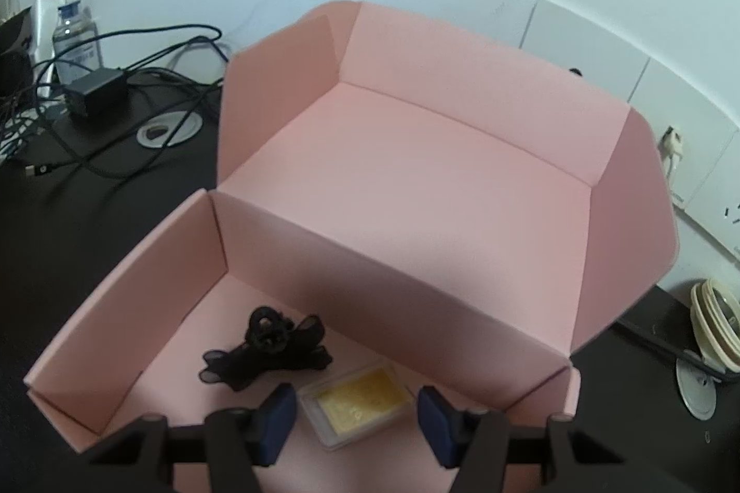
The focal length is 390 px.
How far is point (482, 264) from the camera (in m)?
0.148
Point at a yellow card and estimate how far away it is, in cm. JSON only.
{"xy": [355, 402], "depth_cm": 16.8}
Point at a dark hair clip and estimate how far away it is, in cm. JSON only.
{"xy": [274, 343], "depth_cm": 16.0}
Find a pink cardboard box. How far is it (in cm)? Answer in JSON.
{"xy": [424, 187], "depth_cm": 16.5}
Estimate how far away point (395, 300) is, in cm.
15.6
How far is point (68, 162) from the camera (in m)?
0.242
